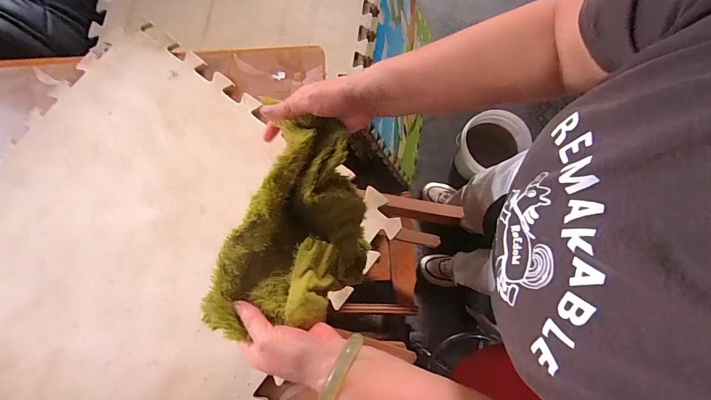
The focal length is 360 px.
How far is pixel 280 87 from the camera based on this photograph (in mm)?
598

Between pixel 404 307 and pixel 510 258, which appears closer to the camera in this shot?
pixel 510 258

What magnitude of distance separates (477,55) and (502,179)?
0.411 m

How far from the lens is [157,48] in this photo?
602 millimetres

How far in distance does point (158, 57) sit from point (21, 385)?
52.5 cm

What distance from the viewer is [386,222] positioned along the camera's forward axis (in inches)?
21.17

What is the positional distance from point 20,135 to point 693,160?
821mm

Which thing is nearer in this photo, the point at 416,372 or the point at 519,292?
the point at 519,292

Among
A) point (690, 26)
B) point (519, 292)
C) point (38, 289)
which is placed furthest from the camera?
point (38, 289)

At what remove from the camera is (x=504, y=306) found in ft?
0.976

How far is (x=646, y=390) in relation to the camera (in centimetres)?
18.2

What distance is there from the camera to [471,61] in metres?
0.355

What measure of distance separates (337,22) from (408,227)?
63.4 cm

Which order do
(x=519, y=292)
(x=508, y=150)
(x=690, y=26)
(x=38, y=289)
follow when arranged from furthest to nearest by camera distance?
(x=508, y=150) > (x=38, y=289) > (x=519, y=292) > (x=690, y=26)

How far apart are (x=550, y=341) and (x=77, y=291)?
2.022ft

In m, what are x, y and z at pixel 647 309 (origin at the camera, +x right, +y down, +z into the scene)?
(0.152, 0.057, 0.188)

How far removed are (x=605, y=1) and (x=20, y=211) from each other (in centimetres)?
76.8

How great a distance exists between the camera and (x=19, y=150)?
574mm

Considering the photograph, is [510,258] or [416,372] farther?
[416,372]

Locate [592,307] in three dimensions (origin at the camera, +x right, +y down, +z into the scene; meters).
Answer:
(0.144, 0.065, 0.220)

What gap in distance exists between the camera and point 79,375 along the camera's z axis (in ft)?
1.685

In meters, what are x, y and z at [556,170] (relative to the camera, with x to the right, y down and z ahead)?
(0.144, -0.021, 0.259)

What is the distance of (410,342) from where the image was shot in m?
1.145
